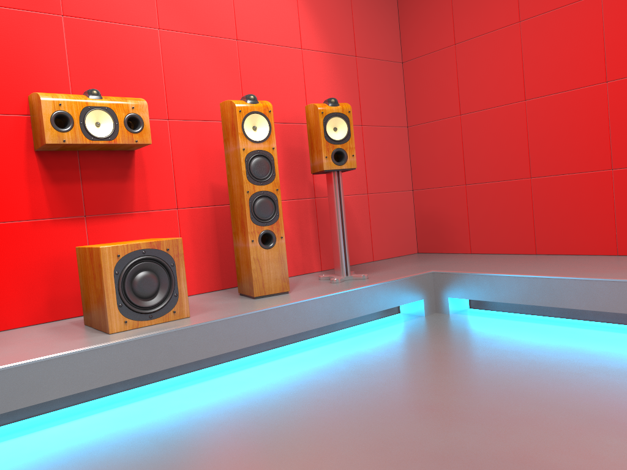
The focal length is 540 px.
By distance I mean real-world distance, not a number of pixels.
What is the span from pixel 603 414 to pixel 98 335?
6.07 feet

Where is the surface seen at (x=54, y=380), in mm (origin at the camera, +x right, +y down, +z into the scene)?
(-915, 515, 1915)

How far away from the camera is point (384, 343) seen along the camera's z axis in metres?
2.64

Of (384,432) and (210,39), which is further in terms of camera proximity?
(210,39)

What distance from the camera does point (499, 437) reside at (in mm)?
1524

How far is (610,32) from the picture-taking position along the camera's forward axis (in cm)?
306

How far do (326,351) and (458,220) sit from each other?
6.06 feet

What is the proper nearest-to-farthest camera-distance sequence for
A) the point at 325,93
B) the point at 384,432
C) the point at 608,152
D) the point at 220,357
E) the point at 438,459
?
1. the point at 438,459
2. the point at 384,432
3. the point at 220,357
4. the point at 608,152
5. the point at 325,93

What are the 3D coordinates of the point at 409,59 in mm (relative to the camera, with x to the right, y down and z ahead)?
(744, -1353, 4189)

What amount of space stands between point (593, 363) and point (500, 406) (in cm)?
57

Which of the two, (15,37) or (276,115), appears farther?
(276,115)

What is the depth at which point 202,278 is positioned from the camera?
10.3 feet

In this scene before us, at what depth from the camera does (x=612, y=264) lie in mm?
2843

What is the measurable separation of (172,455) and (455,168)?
9.83 ft

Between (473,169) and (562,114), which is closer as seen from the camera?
(562,114)

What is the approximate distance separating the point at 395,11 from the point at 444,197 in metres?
1.50

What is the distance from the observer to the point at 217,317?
238 cm

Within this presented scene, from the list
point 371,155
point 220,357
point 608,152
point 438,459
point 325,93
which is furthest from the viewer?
point 371,155

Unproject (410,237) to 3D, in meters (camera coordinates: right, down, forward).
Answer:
(0.76, 0.02, 4.27)

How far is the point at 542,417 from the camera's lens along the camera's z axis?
5.37 feet

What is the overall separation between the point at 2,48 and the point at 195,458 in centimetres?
211

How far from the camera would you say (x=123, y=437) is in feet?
5.80

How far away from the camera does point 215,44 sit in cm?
323
